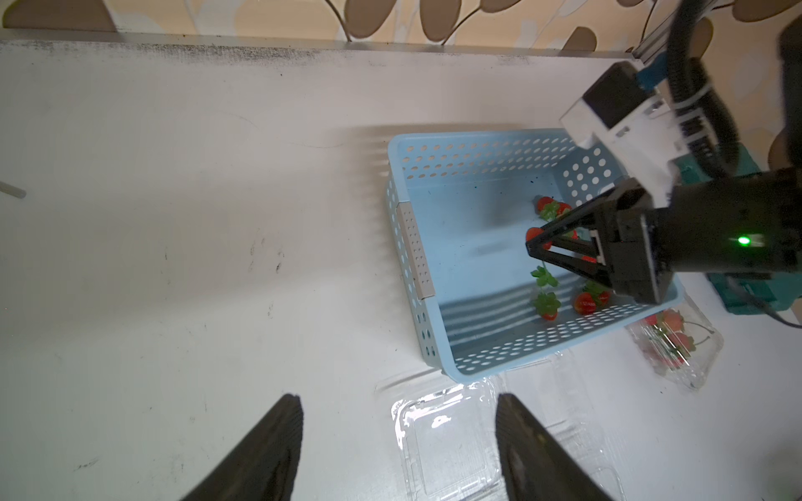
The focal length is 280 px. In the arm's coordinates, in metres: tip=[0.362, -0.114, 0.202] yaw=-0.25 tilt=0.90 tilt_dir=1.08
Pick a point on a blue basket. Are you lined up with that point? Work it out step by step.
Blue basket: pixel (469, 181)
Spot straight below the gripper: (344, 386)
Error right in the picture ≈ 0.147 m
Error up in the picture ≈ 0.230 m
Picture right, in the arm's axes = (cos(yaw), sin(yaw)) = (cos(-0.25), sin(-0.25)) = (0.969, -0.247)
Picture up, in the arm's axes = (-sin(yaw), cos(yaw)) = (0.247, 0.969)
Move = error right × picture right + error up × picture up = 0.147 × (0.969, -0.247) + 0.230 × (0.247, 0.969) = (0.199, 0.187) m
Target = tip + move = (0.362, -0.114) + (0.199, 0.187) = (0.561, 0.073) m
Distance to move = √(0.199² + 0.187²) = 0.273 m
Lined up (within 0.02 m)? 0.273 ≥ 0.02, so no
